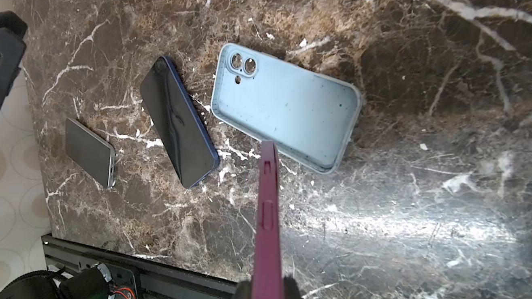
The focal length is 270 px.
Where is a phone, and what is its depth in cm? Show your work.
Pixel: (191, 151)
Opposite edges: (150, 69), (204, 177)
Size in pixels = √((204 - 150)² + (177 - 69)²) = 121 px
Actual size ≈ 14.7 cm
Depth = focal length × actual size / size in pixels = 270 × 14.7 / 121 = 32.8 cm
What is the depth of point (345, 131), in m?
0.226
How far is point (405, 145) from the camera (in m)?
0.203
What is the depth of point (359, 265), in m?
0.233
